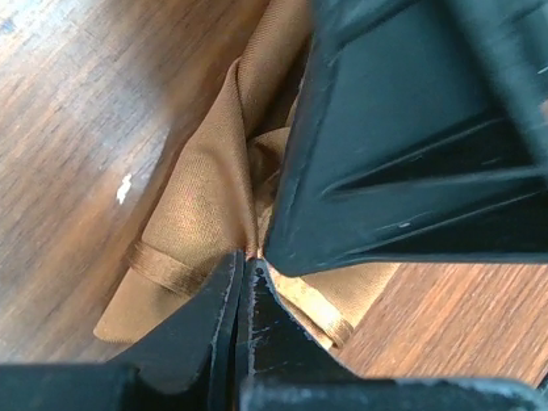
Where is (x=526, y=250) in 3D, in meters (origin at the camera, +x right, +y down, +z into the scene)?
(0.049, 0.009, 0.100)

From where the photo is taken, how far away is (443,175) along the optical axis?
0.323 feet

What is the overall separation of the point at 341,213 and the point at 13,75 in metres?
0.09

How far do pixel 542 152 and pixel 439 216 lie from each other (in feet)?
0.12

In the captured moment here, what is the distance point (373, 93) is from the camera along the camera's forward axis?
3.77 inches

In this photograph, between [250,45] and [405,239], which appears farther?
[250,45]

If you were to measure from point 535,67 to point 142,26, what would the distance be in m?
0.11

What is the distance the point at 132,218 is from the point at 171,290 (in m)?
0.03

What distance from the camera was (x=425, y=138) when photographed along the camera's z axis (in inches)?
4.00

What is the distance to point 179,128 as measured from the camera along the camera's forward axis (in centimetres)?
15.5

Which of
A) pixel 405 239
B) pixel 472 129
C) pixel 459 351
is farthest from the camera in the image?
pixel 459 351

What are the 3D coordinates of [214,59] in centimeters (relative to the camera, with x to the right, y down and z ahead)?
(-1.8, -4.5, 15.5)

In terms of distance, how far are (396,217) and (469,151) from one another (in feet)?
0.09

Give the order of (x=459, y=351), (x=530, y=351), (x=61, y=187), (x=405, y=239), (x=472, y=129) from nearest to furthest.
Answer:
(x=472, y=129) < (x=405, y=239) < (x=61, y=187) < (x=459, y=351) < (x=530, y=351)

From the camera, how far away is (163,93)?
0.15m

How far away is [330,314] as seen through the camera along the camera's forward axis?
16.7cm

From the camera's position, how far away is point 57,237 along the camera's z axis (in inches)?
5.83

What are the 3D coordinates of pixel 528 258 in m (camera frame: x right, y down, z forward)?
(0.050, 0.010, 0.100)

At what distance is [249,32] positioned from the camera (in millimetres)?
157

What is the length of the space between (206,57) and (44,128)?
0.05 metres

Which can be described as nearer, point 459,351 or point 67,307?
point 67,307

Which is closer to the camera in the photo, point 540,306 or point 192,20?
point 192,20

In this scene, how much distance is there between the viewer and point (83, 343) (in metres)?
0.16
